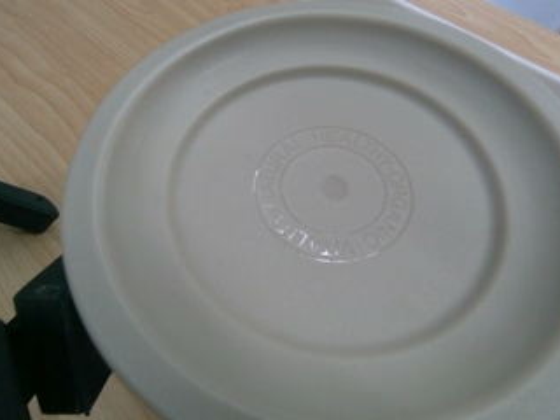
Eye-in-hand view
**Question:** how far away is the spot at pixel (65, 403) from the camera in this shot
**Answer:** I'd say 7 cm.

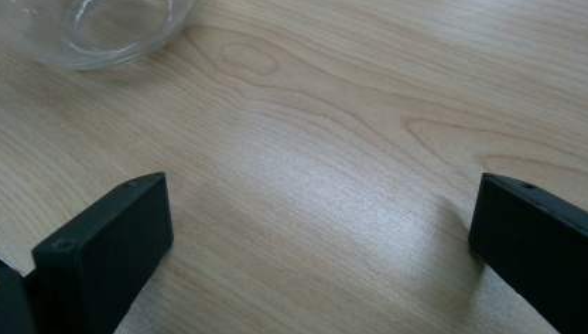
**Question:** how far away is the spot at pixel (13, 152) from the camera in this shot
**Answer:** I'd say 11 cm.

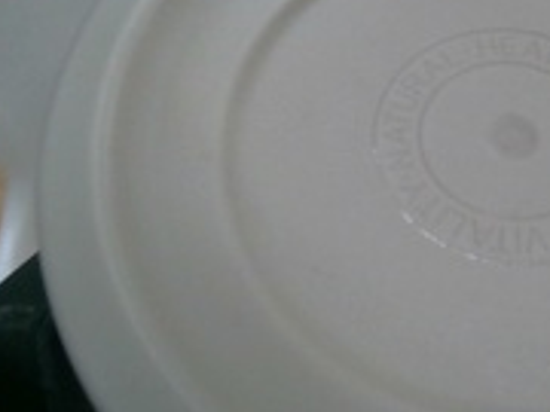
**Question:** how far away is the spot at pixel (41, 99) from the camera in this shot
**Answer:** I'd say 11 cm.

